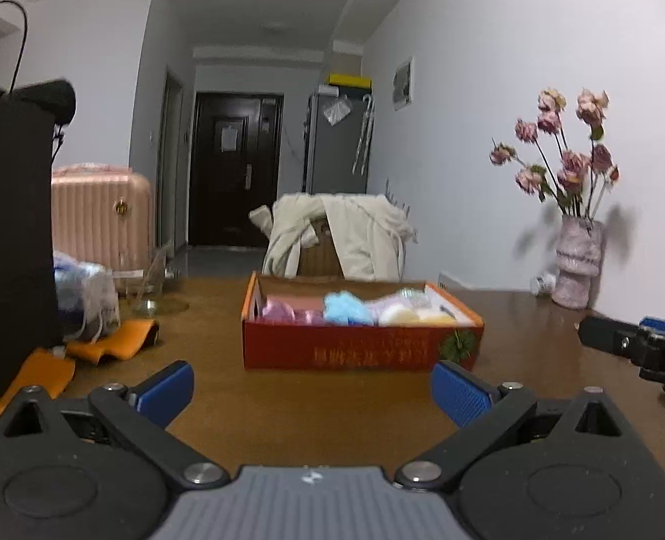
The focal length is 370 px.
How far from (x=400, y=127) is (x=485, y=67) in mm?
1122

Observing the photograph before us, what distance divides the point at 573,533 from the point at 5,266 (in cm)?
46.8

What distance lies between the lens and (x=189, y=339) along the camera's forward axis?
0.518m

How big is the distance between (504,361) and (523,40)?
1235mm

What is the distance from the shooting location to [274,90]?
4494 millimetres

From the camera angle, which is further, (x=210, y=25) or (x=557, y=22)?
(x=210, y=25)

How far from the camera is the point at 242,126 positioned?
4.569 m

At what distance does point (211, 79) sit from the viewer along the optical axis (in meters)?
4.312

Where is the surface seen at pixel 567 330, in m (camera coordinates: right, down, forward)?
(0.502, 0.126, 0.677)

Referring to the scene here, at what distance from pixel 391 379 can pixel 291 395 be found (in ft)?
0.436

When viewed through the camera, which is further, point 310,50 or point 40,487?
point 310,50

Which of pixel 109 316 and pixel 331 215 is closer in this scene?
pixel 109 316

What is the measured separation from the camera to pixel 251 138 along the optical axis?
4628 mm

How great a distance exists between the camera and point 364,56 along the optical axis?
11.363 ft

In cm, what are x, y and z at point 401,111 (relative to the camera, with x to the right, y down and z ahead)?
(49.3, -112.1, 245.3)

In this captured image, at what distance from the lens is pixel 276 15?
309.5 cm

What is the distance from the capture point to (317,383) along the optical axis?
1.453 ft

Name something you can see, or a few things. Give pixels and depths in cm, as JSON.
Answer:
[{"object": "red cardboard box", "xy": [360, 348], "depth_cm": 46.6}, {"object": "plastic bag", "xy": [84, 288], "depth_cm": 49.9}]
